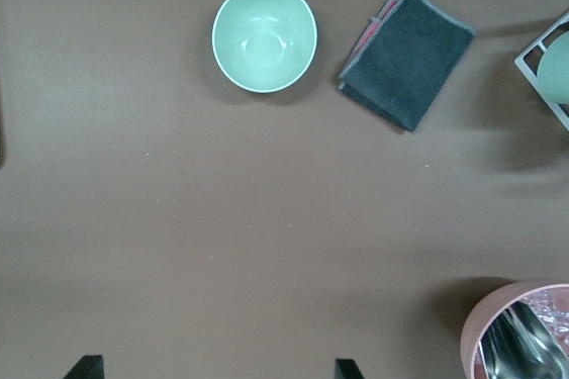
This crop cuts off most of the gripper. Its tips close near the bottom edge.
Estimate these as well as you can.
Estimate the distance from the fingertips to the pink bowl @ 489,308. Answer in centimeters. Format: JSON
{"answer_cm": 43.2}
